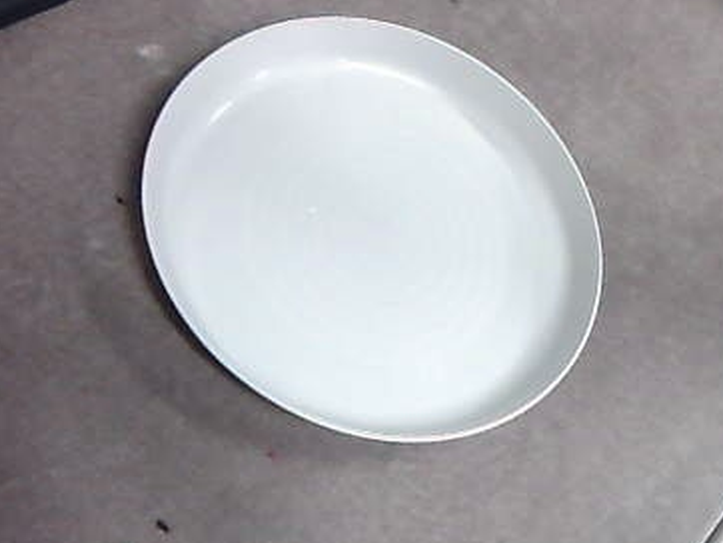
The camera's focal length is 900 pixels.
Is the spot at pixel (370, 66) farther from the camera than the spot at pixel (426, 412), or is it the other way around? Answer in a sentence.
I'd go with the spot at pixel (370, 66).
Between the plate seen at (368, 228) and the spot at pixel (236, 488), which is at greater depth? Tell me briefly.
Probably the plate seen at (368, 228).
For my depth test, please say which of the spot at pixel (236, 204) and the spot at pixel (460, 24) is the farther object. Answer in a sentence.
It's the spot at pixel (460, 24).
